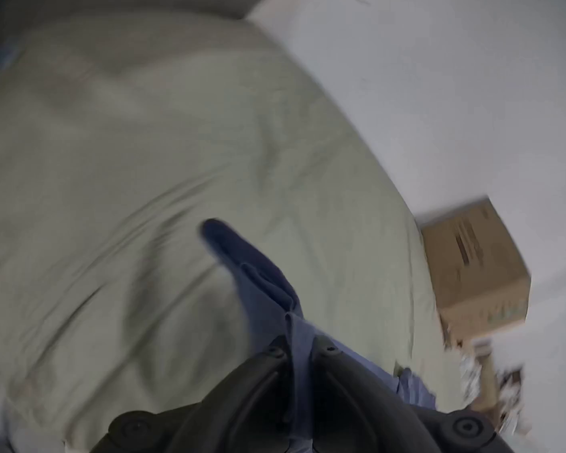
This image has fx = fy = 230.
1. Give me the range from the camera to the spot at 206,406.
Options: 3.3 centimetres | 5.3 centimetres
5.3 centimetres
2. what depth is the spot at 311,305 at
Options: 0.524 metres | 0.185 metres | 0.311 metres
0.311 metres
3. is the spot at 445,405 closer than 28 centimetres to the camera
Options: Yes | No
No
